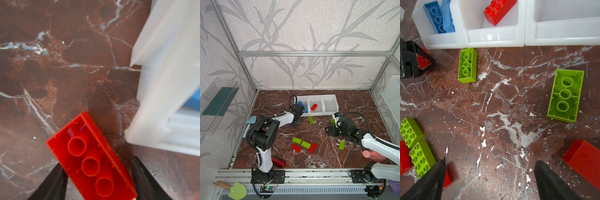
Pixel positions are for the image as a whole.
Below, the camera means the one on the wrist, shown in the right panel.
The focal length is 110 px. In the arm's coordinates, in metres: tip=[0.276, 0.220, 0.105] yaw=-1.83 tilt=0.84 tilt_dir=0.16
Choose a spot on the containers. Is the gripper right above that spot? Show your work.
Containers: pixel (491, 43)
Going straight down, the gripper lands at: (512, 151)
Gap right in the picture: about -0.018 m
Gap up in the picture: about 0.171 m
Picture right, in the arm's axes = (cos(yaw), sin(yaw)) = (cos(-1.83), sin(-1.83)) = (-0.256, -0.967)
Picture up, in the arm's axes = (-sin(yaw), cos(yaw)) = (0.967, -0.256)
Move = gap right * picture right + gap up * picture up = -0.018 * (-0.256, -0.967) + 0.171 * (0.967, -0.256) = (0.170, -0.026) m
Target = tip + move = (0.276, 0.220) + (0.170, -0.026) = (0.446, 0.194) m
Distance to move = sqrt(0.170^2 + (-0.026)^2) = 0.172 m
Lined up (within 0.02 m)? 0.172 >= 0.02, so no
